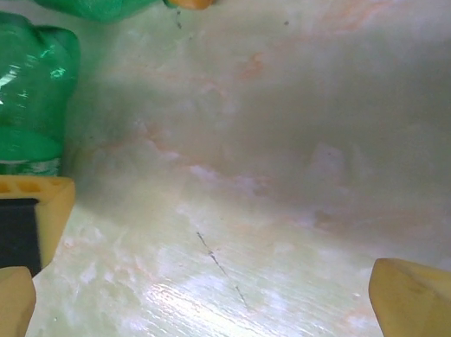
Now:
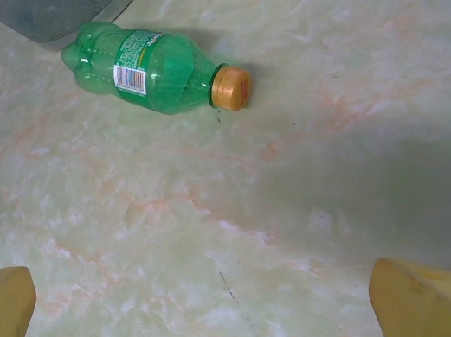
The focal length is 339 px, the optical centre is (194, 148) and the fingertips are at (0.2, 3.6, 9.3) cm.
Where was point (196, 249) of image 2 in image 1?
[164, 204]
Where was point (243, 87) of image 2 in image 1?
out of view
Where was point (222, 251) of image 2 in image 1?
[199, 205]
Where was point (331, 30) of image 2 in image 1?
out of view
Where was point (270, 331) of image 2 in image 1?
[266, 301]
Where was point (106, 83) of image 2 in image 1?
out of view
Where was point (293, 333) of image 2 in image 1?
[294, 302]
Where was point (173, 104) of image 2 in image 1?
[111, 7]
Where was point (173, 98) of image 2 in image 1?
out of view
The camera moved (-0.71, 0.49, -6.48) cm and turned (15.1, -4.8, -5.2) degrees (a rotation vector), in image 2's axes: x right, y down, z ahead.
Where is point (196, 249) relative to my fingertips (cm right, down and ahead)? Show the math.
In image 1: (164, 204)
Lens distortion: small
Without the rotation = (164, 204) rotated by (-15.1, 4.8, 5.2) degrees = (182, 300)
Disparity in y = 300 − 249 = 51 px
Pixels from centre = 300 − 148 = 152 px
Depth = (focal length × move down − pixels from centre × move ahead) ÷ disparity = (339 × 0.49 − 152 × (-6.48)) ÷ 51 = (166.11 − (-984.96)) ÷ 51 = 1151.07 ÷ 51 = 22.6 cm
Right of the camera = (x − centre x) × depth ÷ focal length = (196 − 194) × 22.6 ÷ 339 = 0.1 cm
Down from the camera = (y − centre y) × depth ÷ focal length = (249 − 148) × 22.6 ÷ 339 = 6.7 cm
From the fingertips = (right, down, depth) − fingertips = (0.1, 6.7, 22.6) − (0.2, 3.6, 9.3) = (-0.1, 3.1, 13.3) cm
If I closed now, would that point be between the fingertips? no
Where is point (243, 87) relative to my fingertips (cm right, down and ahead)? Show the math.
In image 1: out of view, so can't triangulate
Estimated depth ≈ 23.3 cm
Right of the camera = (x − centre x) × depth ÷ focal length = (243 − 194) × 23.3 ÷ 339 = 3.4 cm
Down from the camera = (y − centre y) × depth ÷ focal length = (87 − 148) × 23.3 ÷ 339 = -4.2 cm
From the fingertips = (right, down, depth) − fingertips = (3.4, -4.2, 23.3) − (0.2, 3.6, 9.3) = (3.2, -7.8, 14.0) cm
If I closed now, would that point be between the fingertips? no
